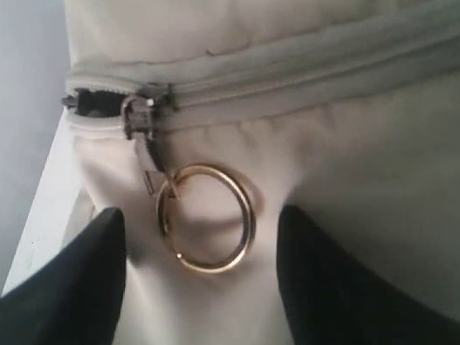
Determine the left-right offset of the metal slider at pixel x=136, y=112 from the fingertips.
Left: 0.7 inches
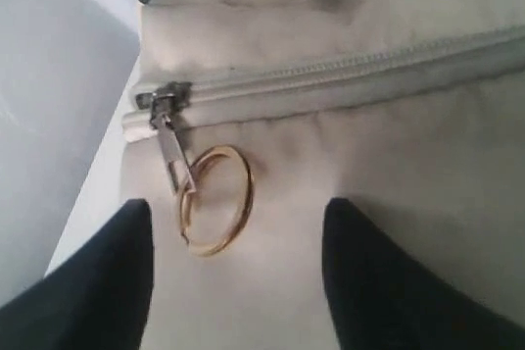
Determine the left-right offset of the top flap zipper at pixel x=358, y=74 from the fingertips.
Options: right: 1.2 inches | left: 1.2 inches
right: 1.2 inches
